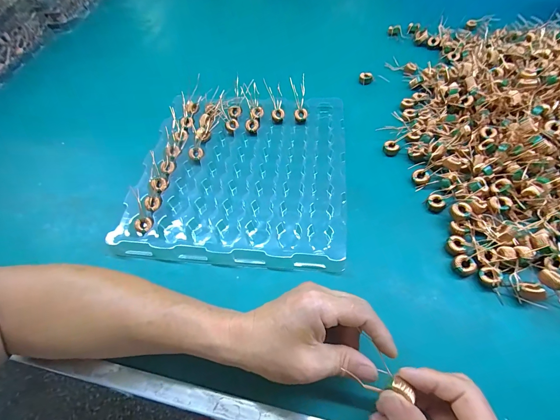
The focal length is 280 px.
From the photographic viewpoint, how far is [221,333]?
9.30 inches

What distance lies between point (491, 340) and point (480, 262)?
7.7 cm

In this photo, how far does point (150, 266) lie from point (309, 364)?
0.230 m

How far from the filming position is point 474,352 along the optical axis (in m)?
0.271

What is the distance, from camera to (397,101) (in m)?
0.457

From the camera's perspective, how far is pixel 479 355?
0.269 meters

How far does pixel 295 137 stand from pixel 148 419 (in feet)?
3.089

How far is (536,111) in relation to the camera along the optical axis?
35.1cm

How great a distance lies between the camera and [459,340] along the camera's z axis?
0.277 meters

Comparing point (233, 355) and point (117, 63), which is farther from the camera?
point (117, 63)

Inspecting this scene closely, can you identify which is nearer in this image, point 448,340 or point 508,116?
point 448,340

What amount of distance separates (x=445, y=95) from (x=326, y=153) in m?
0.201

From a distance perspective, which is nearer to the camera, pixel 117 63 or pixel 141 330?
pixel 141 330

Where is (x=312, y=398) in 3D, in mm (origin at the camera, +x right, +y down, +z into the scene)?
(30, 174, 256)

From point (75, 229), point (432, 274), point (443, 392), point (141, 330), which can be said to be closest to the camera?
point (443, 392)

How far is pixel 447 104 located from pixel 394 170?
0.447ft

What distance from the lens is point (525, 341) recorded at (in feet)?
0.888

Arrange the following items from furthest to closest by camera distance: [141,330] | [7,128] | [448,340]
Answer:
1. [7,128]
2. [448,340]
3. [141,330]

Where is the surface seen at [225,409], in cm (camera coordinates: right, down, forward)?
(-4.9, 18.1, 25.2)

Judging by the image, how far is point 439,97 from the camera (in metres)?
0.429

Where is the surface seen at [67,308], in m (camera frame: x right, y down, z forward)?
(-0.187, 0.086, 0.245)

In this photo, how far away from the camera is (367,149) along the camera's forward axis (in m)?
0.409

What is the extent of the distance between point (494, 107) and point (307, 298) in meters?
0.378
